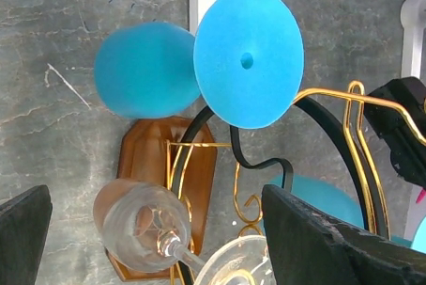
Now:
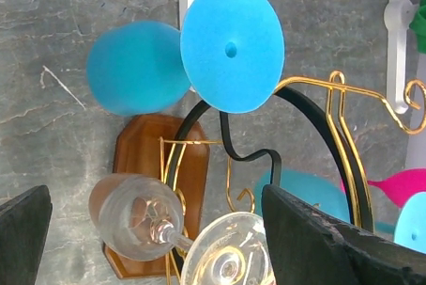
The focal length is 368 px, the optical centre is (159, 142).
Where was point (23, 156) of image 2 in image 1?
[27, 156]
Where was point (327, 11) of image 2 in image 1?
[341, 9]
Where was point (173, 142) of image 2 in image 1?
[180, 144]
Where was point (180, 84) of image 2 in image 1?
[190, 89]
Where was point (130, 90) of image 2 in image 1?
[138, 96]
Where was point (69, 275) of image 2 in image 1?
[72, 276]
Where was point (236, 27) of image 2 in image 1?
[253, 37]
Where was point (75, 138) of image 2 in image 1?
[79, 139]
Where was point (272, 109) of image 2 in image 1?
hidden
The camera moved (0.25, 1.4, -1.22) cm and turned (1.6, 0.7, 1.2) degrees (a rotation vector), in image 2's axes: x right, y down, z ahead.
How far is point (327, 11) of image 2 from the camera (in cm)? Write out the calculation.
Match in image 1: (341, 9)
Lens distortion: small
Corrected for the turn = (341, 9) rotated by (-1.6, -0.7, -1.2) degrees = (331, 18)
Parallax in y = 18 − 11 = 7 px, too small to triangulate
Estimated depth ≈ 61.8 cm
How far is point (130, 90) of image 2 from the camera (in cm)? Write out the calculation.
Match in image 1: (138, 96)
Lens distortion: small
Corrected for the turn = (138, 96) rotated by (-1.6, -0.7, -1.2) degrees = (133, 107)
Parallax in y = 107 − 90 = 17 px
Pixels from centre = 107 − 142 = -35 px
Depth = (focal length × move down − pixels from centre × move ahead) ÷ parallax = (368 × 1.4 − (-35) × (-1.22)) ÷ 17 = (515.2 − 42.7) ÷ 17 = 472.5 ÷ 17 = 27.8 cm
